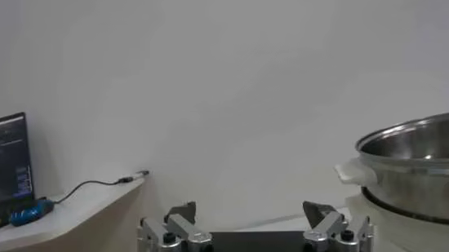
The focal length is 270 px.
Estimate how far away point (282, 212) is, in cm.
73.0
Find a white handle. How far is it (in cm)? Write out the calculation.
Position in the image: (356, 174)
Edge pixels: (337, 172), (374, 172)
Size in pixels = 374 - 337 = 37 px
Real size: about 5.1 cm
Depth = focal length * real size / size in pixels = 270 * 5.1 / 37 = 37.2 cm
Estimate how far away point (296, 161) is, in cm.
71.0
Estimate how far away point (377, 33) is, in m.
0.648
